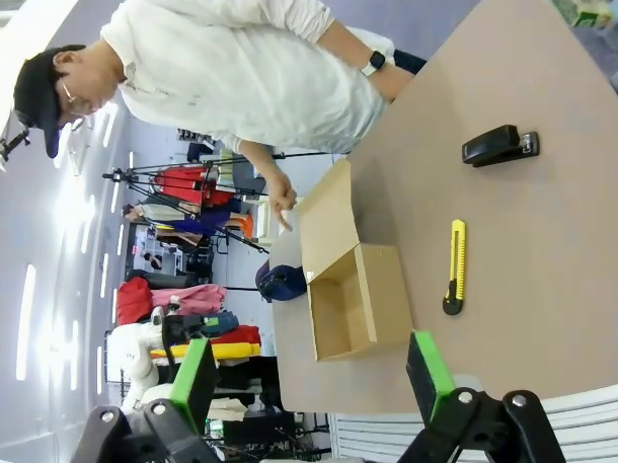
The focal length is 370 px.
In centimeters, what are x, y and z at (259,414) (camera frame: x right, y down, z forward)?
(-41.5, 155.8, 284.5)

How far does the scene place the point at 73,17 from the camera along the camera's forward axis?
292.5cm

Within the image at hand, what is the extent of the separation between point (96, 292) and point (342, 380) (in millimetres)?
6629

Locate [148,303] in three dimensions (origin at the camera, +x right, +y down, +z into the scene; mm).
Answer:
(-987, 440, 2087)

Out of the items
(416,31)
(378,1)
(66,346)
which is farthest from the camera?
(66,346)

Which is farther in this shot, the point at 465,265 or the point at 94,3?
the point at 94,3

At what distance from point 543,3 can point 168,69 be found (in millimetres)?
692

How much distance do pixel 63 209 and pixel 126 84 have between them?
168.63 inches

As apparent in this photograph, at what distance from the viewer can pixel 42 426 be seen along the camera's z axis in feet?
8.901

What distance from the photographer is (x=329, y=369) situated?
2.912ft

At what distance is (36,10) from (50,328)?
342.5 cm

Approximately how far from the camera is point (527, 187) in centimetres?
43.0

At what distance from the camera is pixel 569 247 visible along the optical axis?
36.6 cm

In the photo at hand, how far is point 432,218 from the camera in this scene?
605 millimetres

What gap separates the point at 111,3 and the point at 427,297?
540.6 centimetres

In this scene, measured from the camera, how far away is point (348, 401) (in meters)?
0.793

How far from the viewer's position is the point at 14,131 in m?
2.478

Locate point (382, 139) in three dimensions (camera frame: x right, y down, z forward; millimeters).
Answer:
(156, -196, 756)

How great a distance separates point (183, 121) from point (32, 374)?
359.4 centimetres

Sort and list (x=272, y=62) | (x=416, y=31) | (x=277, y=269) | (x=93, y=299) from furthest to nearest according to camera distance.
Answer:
(x=93, y=299) > (x=416, y=31) > (x=277, y=269) > (x=272, y=62)

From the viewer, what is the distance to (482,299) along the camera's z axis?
1.603ft

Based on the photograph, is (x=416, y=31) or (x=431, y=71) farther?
(x=416, y=31)

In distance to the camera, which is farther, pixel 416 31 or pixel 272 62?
pixel 416 31
